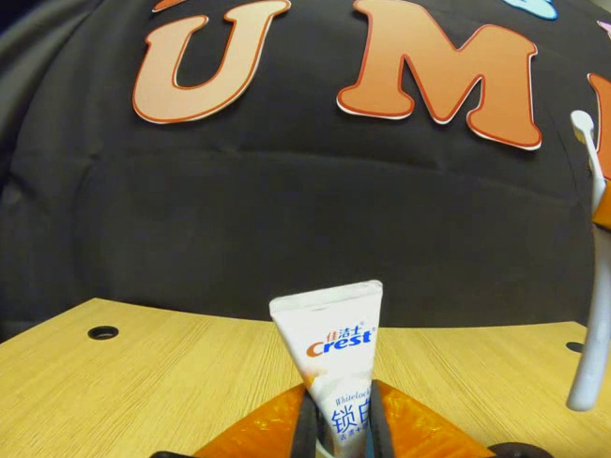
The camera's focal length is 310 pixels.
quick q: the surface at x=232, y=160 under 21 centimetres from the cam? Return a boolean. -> False
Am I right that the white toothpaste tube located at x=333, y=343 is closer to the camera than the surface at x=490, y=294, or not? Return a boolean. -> True
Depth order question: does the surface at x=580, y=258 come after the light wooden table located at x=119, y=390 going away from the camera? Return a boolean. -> True
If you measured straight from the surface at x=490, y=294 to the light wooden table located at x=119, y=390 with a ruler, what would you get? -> Approximately 664 millimetres.
